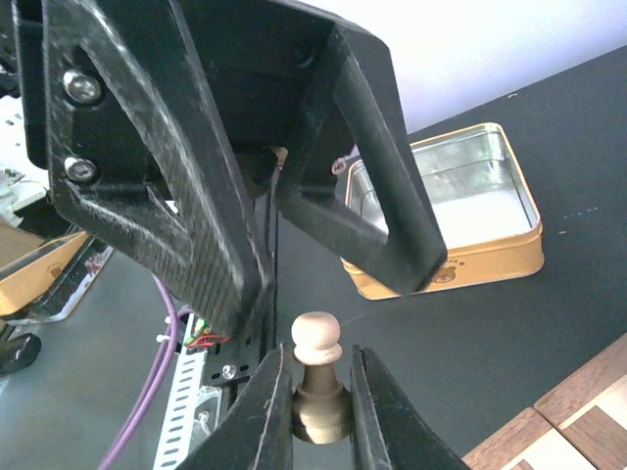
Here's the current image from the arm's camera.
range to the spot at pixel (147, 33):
7.0 centimetres.
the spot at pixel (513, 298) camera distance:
34.1 centimetres.
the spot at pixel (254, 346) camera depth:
41.8 centimetres.
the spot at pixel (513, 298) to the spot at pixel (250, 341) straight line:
27.1 centimetres.
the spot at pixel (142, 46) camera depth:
6.8 centimetres.
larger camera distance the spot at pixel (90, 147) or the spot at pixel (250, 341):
The spot at pixel (250, 341).
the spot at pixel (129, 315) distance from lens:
57.9 centimetres.
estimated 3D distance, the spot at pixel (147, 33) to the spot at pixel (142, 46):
0.4 centimetres.
